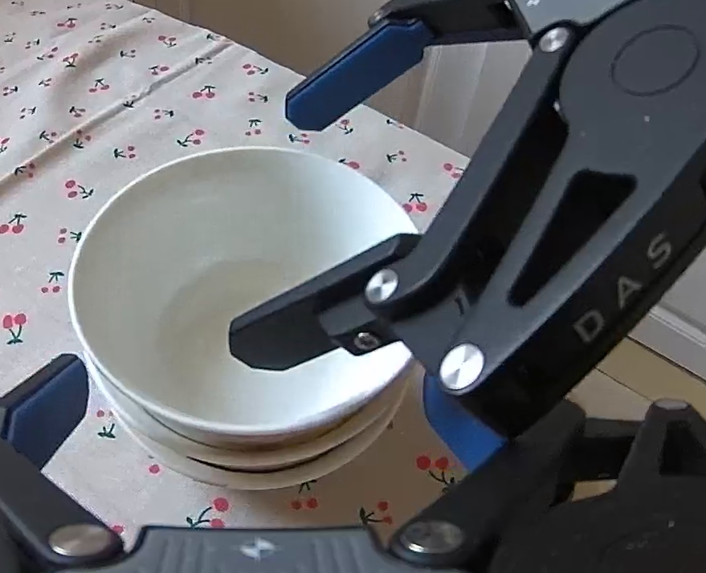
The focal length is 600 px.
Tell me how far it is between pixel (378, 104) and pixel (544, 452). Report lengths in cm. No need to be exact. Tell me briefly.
Best guess: 80 centimetres.
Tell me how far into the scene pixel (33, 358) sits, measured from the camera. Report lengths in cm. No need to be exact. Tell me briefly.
About 24 centimetres.
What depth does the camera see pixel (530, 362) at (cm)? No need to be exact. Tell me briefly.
About 8 centimetres from the camera.
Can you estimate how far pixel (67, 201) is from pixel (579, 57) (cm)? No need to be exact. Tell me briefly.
Roughly 27 centimetres in a straight line.
